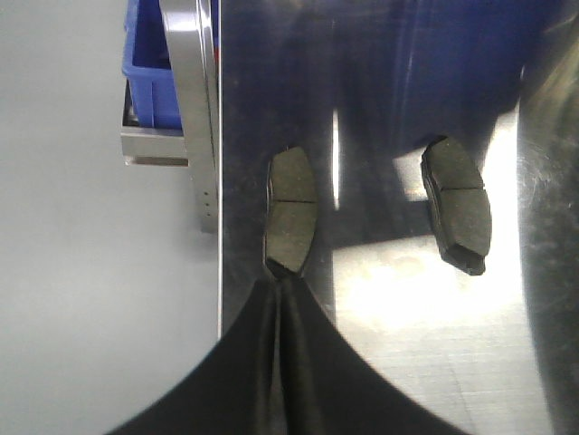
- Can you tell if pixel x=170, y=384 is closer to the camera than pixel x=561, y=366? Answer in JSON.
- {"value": false}
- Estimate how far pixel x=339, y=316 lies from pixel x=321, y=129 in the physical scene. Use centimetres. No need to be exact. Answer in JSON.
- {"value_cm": 15}
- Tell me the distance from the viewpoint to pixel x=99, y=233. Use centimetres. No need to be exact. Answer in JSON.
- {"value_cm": 115}
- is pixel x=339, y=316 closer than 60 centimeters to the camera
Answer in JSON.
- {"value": true}
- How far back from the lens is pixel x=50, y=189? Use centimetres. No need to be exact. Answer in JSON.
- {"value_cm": 121}
